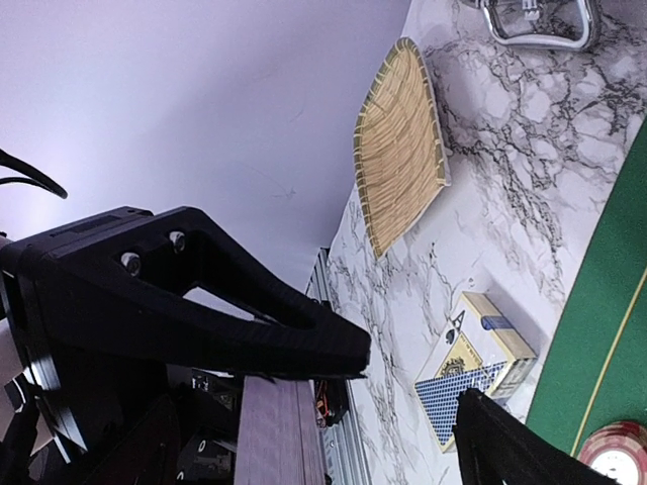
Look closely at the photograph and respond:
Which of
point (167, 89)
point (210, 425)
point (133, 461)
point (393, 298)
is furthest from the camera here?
point (167, 89)

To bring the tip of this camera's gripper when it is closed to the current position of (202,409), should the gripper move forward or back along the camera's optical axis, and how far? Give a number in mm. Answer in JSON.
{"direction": "forward", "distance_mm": 45}

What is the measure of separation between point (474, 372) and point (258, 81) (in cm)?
44.3

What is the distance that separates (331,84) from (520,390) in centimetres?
44.9

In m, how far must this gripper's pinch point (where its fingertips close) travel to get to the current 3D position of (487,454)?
0.050

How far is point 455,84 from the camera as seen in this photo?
0.909 feet

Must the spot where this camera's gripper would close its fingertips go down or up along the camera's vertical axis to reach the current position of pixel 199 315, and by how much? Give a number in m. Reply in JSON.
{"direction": "up", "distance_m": 0.035}

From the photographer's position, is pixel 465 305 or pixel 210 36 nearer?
pixel 465 305

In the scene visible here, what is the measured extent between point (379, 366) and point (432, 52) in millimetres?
339

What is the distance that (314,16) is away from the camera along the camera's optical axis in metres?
0.407

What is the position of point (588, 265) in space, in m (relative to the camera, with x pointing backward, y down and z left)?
(-0.135, 0.013, -0.136)

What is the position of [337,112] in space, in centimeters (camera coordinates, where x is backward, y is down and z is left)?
(-50.1, -19.2, -3.3)

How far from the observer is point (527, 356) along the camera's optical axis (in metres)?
0.157

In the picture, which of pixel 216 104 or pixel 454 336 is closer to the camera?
pixel 454 336

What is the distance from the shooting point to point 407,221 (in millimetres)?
286

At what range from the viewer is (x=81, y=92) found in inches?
16.08

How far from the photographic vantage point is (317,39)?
428mm

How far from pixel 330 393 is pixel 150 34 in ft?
1.814

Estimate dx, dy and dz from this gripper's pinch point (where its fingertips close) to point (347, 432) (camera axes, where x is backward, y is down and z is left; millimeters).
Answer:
(-299, 192, -39)

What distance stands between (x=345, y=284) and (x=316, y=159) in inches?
7.95

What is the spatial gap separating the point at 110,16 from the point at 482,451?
56.8 centimetres

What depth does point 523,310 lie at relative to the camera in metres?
0.178

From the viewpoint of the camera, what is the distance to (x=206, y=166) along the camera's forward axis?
523 mm

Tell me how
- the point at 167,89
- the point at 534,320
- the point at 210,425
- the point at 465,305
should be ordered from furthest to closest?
the point at 167,89 → the point at 465,305 → the point at 534,320 → the point at 210,425

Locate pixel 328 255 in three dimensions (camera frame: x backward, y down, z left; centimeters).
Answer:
(-63.1, 2.7, -2.3)

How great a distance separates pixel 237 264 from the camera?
4.06 inches
